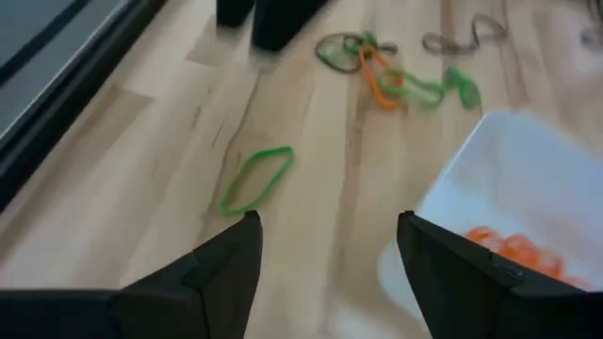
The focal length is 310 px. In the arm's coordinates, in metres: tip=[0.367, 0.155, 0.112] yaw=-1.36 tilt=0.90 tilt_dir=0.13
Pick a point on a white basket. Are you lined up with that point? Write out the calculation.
White basket: at (520, 182)
Where the gripper would land if lowered straight down: (302, 289)
Gap right in the image ≈ 0.150 m
Gap up in the image ≈ 0.065 m
Image right, in the arm's axes = (cos(yaw), sin(yaw)) = (cos(-1.36), sin(-1.36)) = (0.209, -0.978)
Image up, in the arm's axes = (-sin(yaw), cos(yaw)) = (0.978, 0.209)
Move = gap right · image right + gap up · image up = 0.150 · (0.209, -0.978) + 0.065 · (0.978, 0.209) = (0.095, -0.133) m
New position = tip + move = (0.367, 0.155) + (0.095, -0.133) = (0.462, 0.022) m
Distance to move = √(0.095² + (-0.133)²) = 0.163 m
Lined up (within 0.02 m)? 0.163 ≥ 0.02, so no
